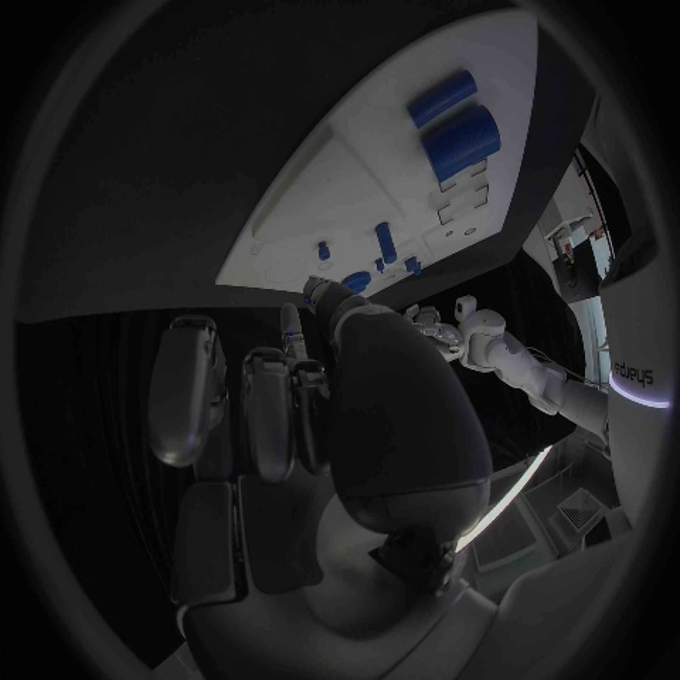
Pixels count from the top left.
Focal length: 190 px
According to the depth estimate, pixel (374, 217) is 0.20 m from the camera.
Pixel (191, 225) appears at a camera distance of 0.15 m.
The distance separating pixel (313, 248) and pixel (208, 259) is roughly 0.14 m.
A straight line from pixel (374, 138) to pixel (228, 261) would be 0.20 m long.
